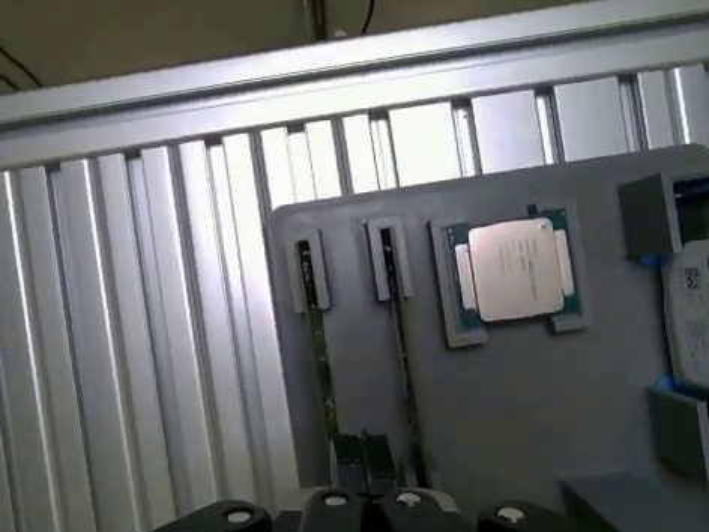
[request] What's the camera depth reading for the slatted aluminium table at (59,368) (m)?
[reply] 0.274 meters
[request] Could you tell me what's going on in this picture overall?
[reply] A grey holder with computer parts in it rests on a shiny, grooved metal surface. A processor and two thin boards sit in their own slots, and something silvery is partly visible at the right edge. Dark gripper parts show along the bottom.
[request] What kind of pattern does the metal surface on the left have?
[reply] Parallel raised ridges and grooves
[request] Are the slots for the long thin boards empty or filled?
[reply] Both slots are filled.
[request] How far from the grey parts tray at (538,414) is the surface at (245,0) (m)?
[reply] 1.079 meters
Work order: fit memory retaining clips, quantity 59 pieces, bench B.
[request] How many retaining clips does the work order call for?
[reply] It calls for 59 pieces.
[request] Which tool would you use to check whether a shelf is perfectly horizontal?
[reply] A spirit level
